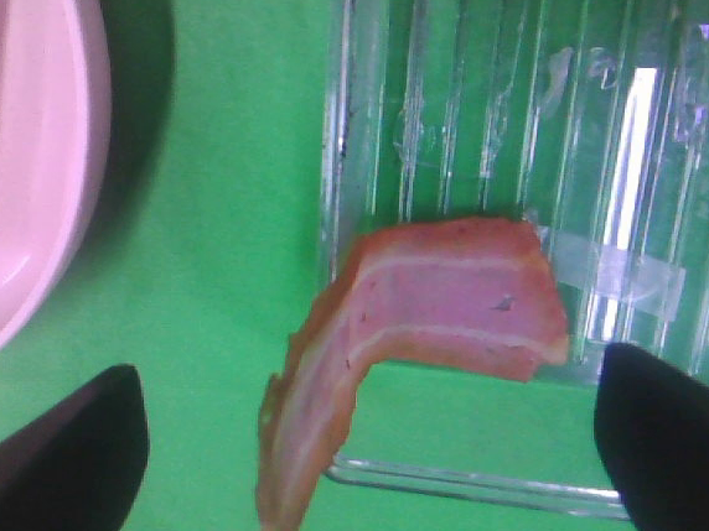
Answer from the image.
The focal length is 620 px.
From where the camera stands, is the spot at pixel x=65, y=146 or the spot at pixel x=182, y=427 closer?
The spot at pixel x=65, y=146.
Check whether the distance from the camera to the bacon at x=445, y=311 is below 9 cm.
No.
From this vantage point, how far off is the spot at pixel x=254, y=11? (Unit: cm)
17 cm.
